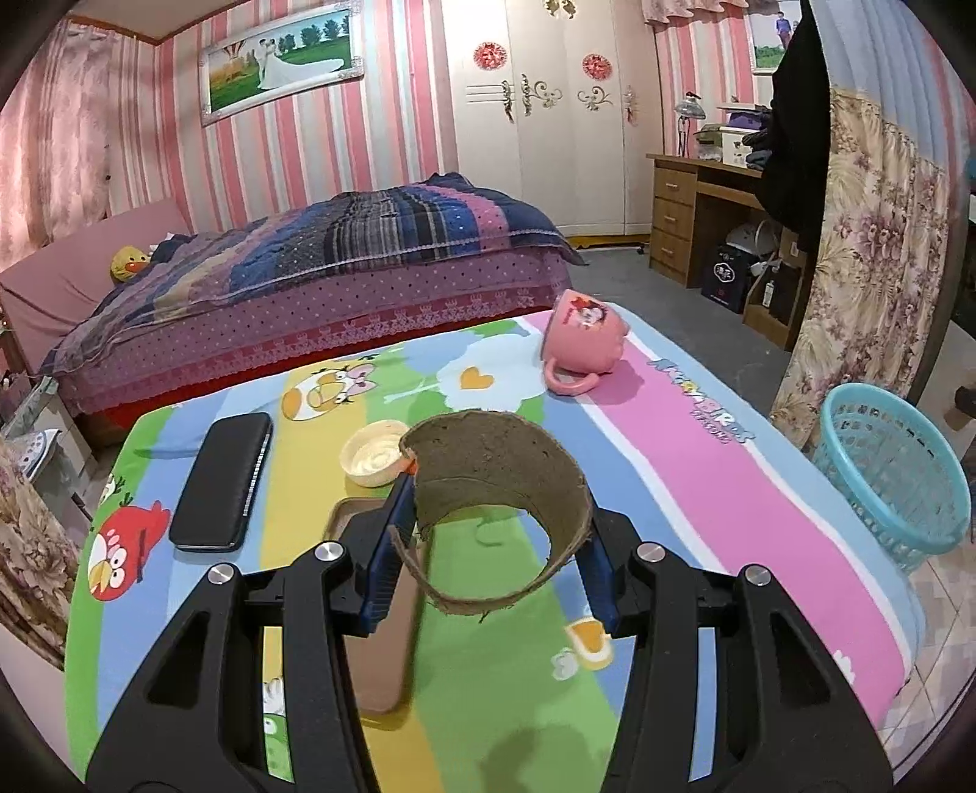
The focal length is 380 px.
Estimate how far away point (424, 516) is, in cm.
12.5
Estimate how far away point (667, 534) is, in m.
0.220
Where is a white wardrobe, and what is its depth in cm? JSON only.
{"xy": [542, 116], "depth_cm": 195.1}
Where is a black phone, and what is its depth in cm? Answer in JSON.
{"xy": [223, 481], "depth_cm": 26.0}
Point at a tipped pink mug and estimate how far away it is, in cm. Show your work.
Pixel: (585, 341)
Endpoints: (566, 395), (597, 301)
Size in the image = √((597 − 566)² + (395 − 301)²) = 99 px
Physical size ≈ 9.5 cm
Depth = focal length × physical size / size in the image = 380 × 9.5 / 99 = 36.5 cm
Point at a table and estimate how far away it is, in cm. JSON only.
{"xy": [671, 463], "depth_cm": 26.7}
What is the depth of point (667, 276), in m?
2.009
